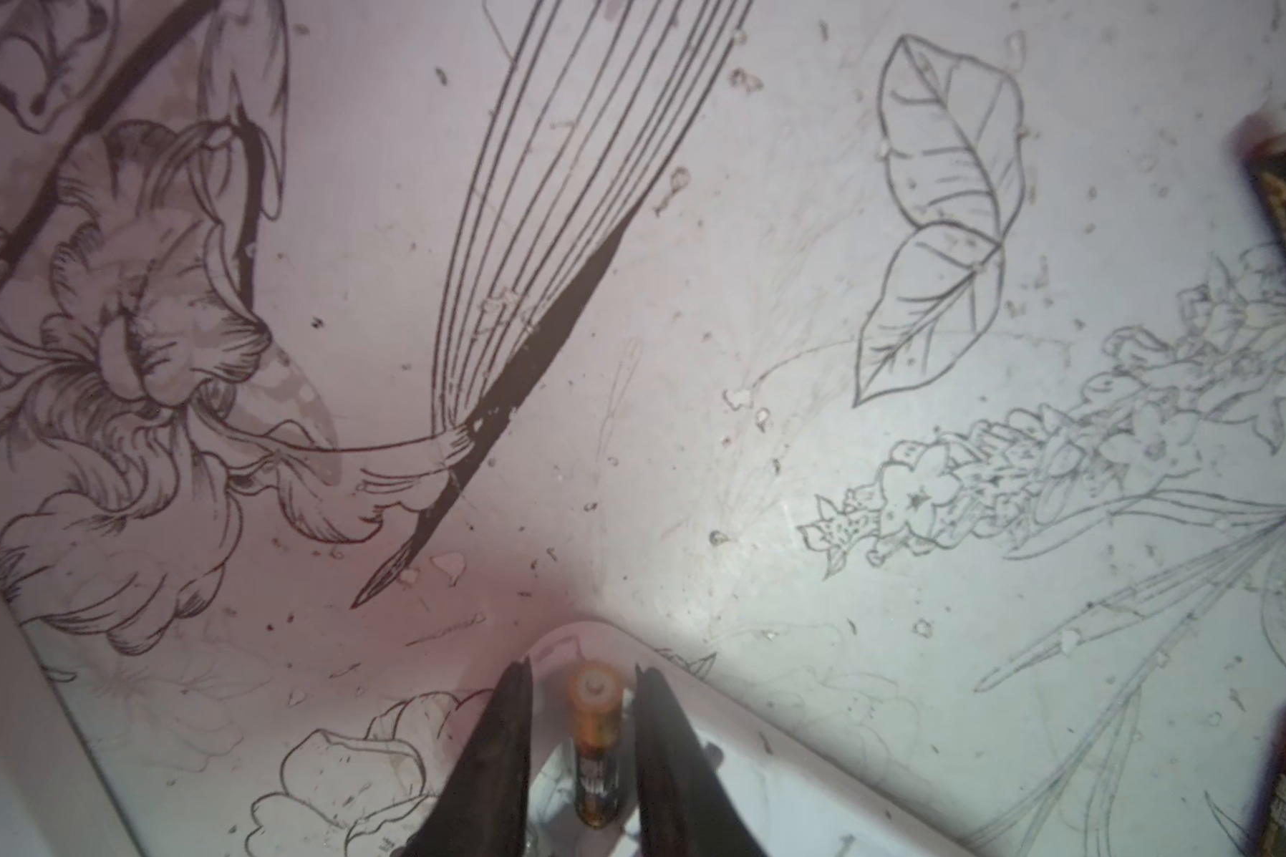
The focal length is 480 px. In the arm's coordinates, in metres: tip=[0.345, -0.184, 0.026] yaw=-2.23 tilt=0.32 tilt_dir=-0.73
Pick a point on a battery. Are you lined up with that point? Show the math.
Battery: at (596, 681)
Going straight down, the gripper lands at: (574, 660)
Offset right in the image: about 0.004 m
Offset up in the image: about 0.006 m (measured in the arm's xy plane; from this camera angle, the point appears below the landing spot)
Image right, in the arm's axes = (cos(yaw), sin(yaw)) = (cos(-2.23), sin(-2.23)) = (-0.612, -0.790)
Image up, in the arm's axes = (-sin(yaw), cos(yaw)) = (0.790, -0.612)
Move = offset right * image right + offset up * image up = 0.004 * (-0.612, -0.790) + 0.006 * (0.790, -0.612) = (0.002, -0.007) m
Target = tip + move = (0.345, -0.184) + (0.002, -0.007) = (0.347, -0.191) m
Distance to move = sqrt(0.002^2 + (-0.007)^2) = 0.007 m
Lined up (within 0.02 m)? 0.007 < 0.02, so yes
